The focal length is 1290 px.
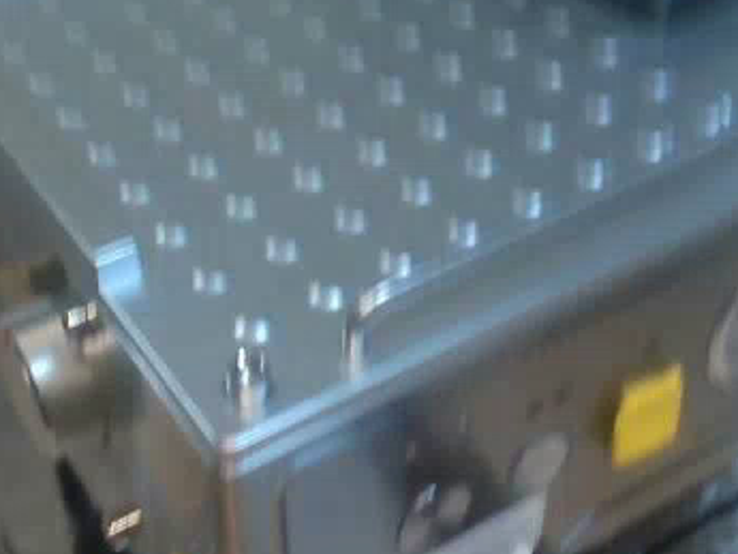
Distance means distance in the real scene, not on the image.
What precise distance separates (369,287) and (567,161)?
0.197ft

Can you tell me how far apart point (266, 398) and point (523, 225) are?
6.9cm

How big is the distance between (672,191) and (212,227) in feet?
0.327

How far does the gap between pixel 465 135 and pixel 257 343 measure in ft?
0.259

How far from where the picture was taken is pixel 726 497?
0.557 m

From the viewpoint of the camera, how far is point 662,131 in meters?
0.299

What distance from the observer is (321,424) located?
0.242m

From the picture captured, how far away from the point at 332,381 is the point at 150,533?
0.087m

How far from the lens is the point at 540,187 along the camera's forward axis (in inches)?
11.17

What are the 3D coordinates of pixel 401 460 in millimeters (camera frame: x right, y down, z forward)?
(6, 37, 264)

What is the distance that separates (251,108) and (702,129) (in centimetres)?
10.4

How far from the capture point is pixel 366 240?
0.271m

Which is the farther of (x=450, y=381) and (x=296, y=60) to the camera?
(x=296, y=60)

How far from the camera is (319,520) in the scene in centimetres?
25.9

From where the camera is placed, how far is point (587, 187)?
0.930ft

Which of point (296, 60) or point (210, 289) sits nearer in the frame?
point (210, 289)

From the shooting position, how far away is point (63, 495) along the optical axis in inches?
15.46

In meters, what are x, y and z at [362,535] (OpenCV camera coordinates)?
(-0.001, 0.054, 0.272)

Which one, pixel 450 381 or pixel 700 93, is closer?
pixel 450 381

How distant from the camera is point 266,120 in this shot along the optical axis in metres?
0.303

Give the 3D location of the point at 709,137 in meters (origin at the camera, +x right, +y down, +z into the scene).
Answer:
(0.076, -0.031, 0.296)
